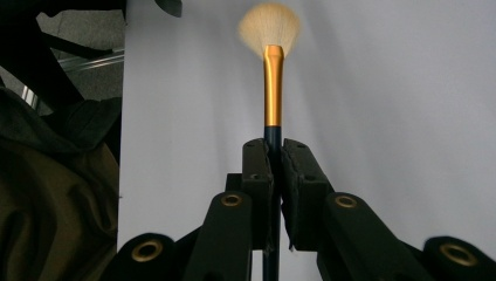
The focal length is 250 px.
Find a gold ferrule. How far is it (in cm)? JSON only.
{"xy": [273, 53], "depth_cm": 8.7}
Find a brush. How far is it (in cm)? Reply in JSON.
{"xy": [269, 24], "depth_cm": 8.7}
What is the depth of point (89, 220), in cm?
27.7
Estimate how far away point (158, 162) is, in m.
0.210
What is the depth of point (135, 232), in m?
0.188
